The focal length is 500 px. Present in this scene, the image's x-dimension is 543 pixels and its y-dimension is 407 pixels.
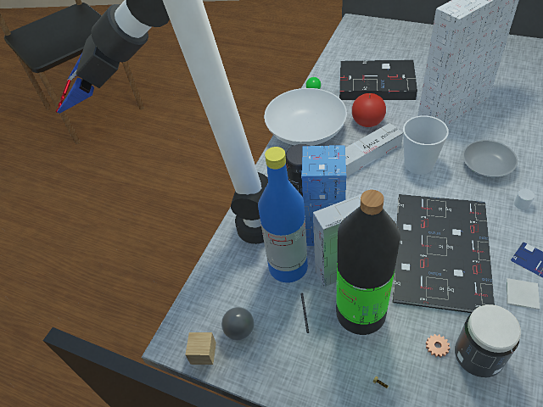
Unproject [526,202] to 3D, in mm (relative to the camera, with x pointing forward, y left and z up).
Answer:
(977, -501, 2)

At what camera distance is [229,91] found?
2.502 feet

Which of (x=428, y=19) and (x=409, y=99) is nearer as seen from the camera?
(x=409, y=99)

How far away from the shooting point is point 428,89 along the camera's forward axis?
1101 millimetres

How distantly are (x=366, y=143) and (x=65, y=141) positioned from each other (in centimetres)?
194.9

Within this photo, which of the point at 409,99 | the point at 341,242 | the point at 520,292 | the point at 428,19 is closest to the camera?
the point at 341,242

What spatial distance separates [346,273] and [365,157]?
42.0 cm

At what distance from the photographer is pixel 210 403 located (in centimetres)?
56.7

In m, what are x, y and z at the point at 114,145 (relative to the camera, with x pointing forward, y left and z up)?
(2.511, 0.794, 0.293)

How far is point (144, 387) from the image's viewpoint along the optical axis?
60.5 cm

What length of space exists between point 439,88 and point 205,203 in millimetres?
1331

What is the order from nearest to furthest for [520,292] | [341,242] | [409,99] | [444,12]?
[341,242]
[520,292]
[444,12]
[409,99]

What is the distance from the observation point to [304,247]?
2.897 feet

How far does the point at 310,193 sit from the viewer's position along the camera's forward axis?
34.09 inches

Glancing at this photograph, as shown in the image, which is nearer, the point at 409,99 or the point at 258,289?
the point at 258,289

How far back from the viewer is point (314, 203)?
0.886 m

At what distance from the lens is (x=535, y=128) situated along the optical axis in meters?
1.140

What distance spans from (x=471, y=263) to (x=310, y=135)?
473mm

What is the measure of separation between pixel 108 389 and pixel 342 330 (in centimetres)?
39.1

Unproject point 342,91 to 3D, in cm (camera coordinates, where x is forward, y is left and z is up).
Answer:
(124.8, -17.8, 28.0)

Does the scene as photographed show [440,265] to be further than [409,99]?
No

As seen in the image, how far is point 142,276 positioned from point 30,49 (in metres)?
1.210

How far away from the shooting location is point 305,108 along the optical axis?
1.241 meters
